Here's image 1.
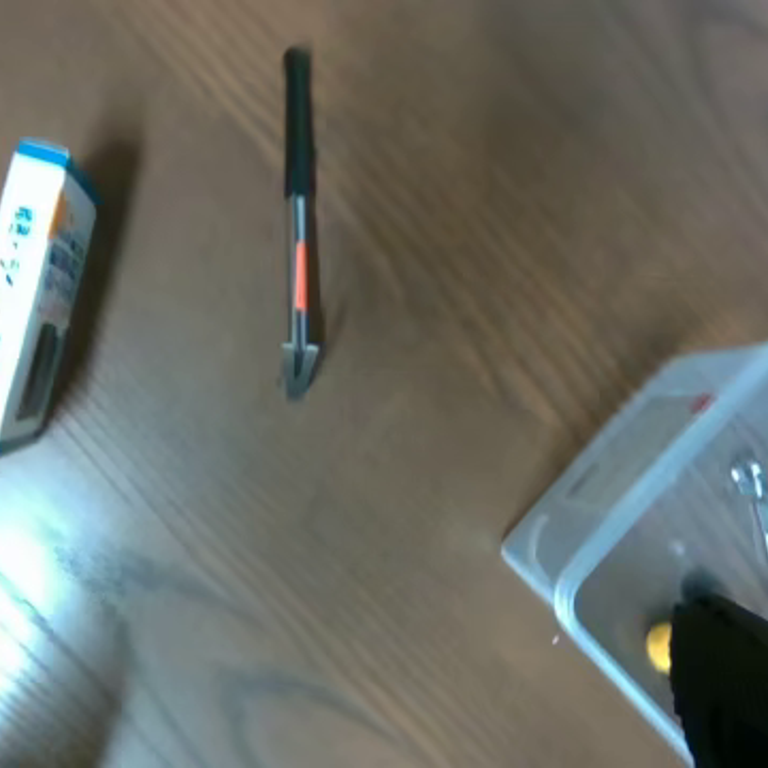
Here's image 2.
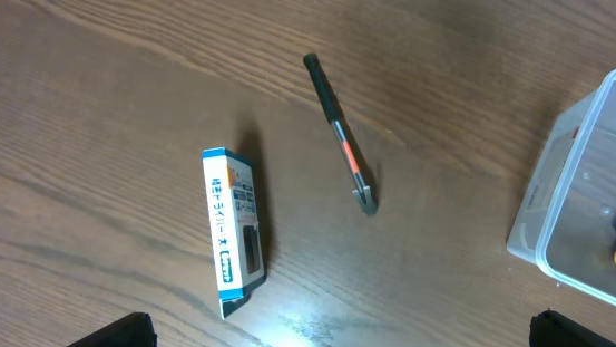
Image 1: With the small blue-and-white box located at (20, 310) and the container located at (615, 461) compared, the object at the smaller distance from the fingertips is the small blue-and-white box.
